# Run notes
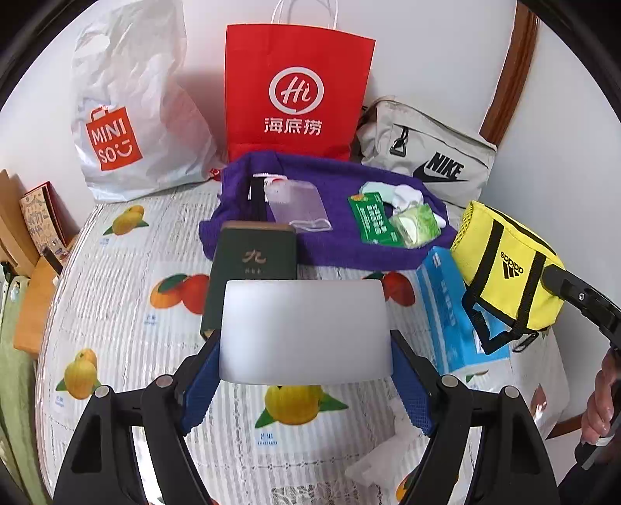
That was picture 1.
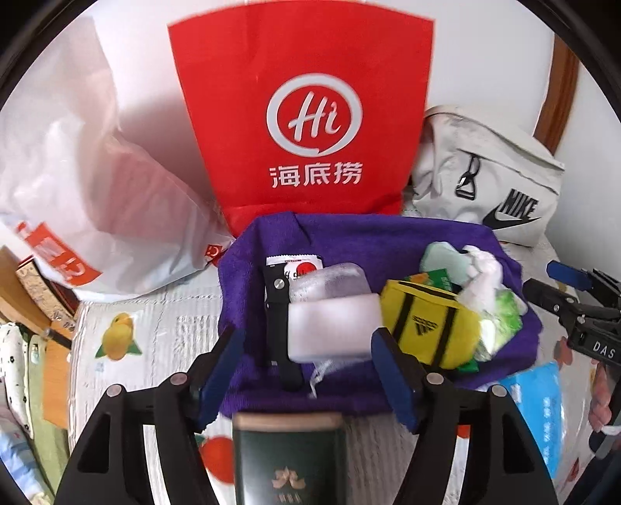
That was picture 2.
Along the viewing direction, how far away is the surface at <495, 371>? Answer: I'd estimate 16.4cm.
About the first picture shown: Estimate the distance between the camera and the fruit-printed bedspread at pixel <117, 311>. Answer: 21.1cm, roughly.
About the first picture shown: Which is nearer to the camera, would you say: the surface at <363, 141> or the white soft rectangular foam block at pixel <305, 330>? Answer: I'd say the white soft rectangular foam block at pixel <305, 330>.
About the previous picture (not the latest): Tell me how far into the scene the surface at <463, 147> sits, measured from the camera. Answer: Close to 37.7cm.
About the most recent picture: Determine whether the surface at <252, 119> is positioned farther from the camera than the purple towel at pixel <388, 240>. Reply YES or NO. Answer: NO
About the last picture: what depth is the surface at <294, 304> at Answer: Roughly 20.5cm.
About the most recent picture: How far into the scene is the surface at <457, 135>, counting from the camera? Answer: 22.8cm.
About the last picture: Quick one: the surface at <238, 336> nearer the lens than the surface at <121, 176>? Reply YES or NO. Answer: YES
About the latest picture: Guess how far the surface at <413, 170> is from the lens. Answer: About 28.1cm.
